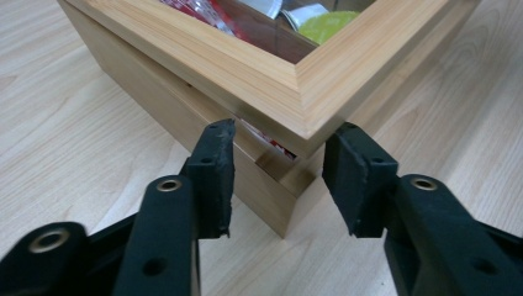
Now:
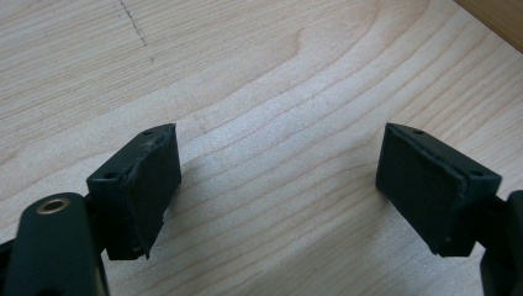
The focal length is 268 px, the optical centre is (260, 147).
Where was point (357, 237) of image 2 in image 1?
out of view
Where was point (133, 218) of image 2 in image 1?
on the gripper
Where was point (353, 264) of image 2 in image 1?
out of view
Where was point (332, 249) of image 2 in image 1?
out of view
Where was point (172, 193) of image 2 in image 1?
on the gripper
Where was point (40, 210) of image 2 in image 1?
on the gripper
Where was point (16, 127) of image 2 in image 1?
out of view
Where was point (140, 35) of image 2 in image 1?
out of view
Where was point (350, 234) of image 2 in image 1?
out of view
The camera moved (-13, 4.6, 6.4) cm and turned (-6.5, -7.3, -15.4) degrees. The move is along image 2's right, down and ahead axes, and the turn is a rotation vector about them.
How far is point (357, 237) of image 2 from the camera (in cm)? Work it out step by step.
In image 1: out of view, so can't triangulate
Depth ~ 9.3 cm
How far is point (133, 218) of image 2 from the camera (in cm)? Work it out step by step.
In image 1: it moves with the camera, so can't triangulate
Depth ~ 6.1 cm
